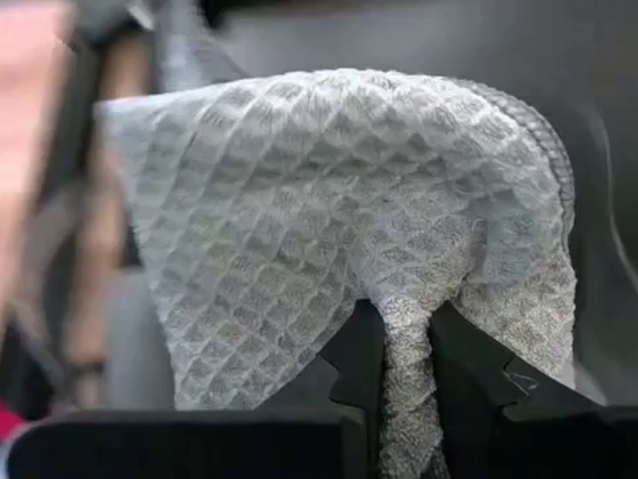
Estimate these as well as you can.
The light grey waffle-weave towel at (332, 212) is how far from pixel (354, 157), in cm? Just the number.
1.4
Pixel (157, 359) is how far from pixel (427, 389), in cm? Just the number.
17.0
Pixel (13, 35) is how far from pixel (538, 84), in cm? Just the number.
36.1
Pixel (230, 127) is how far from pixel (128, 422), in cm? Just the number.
7.8
